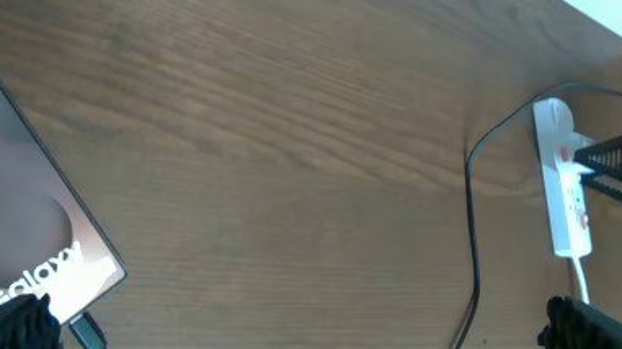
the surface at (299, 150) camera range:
45.2 centimeters
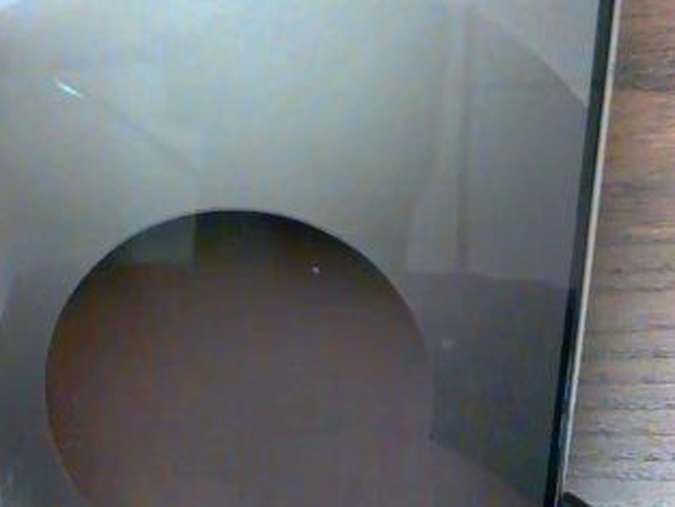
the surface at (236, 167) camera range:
7.6 centimeters
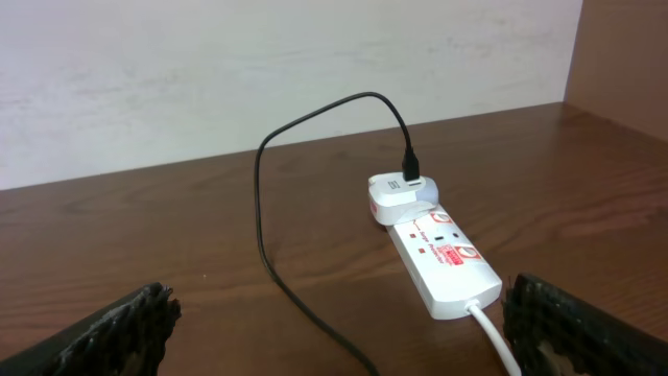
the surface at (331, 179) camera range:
48.9 centimeters
